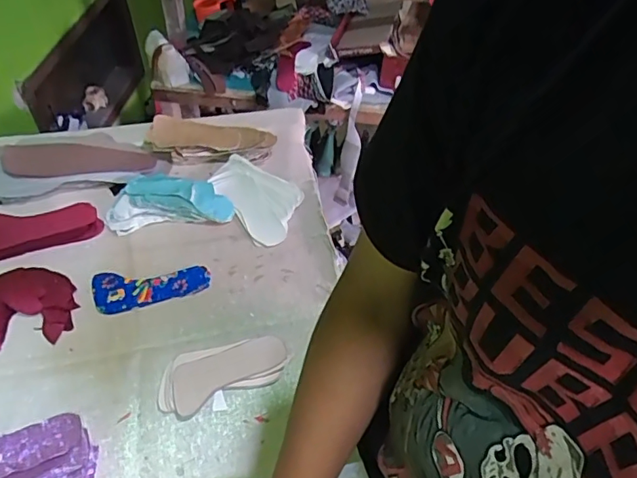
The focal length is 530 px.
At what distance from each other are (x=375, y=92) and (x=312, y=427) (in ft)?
3.315

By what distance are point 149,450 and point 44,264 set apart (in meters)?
0.359

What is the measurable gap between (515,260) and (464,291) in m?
0.045

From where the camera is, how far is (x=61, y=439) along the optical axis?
2.097 ft

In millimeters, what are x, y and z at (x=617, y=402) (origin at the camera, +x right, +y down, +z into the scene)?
(132, 72, 232)

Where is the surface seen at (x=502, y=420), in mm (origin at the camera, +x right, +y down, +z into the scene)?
(105, 104, 301)

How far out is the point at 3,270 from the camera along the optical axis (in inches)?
32.45

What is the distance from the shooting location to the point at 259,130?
1001 mm

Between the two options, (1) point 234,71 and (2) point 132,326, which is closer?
(2) point 132,326

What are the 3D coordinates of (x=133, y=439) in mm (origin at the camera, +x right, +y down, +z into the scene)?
(-240, 260, 682)

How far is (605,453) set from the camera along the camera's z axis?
23.7 centimetres

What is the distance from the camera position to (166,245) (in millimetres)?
886

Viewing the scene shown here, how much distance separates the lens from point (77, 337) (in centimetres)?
76.6

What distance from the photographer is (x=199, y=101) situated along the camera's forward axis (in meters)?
1.331

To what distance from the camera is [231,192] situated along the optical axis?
3.112 feet

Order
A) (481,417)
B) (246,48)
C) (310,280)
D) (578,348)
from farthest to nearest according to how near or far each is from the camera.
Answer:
(246,48), (310,280), (481,417), (578,348)

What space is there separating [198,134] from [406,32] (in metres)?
0.650

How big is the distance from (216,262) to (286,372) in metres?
0.222

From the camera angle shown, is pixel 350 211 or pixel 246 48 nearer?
pixel 246 48

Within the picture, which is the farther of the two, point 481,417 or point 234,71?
point 234,71

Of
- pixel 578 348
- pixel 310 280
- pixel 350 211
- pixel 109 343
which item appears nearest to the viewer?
pixel 578 348

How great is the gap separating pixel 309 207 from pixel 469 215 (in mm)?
674

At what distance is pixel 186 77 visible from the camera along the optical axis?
1.318 metres
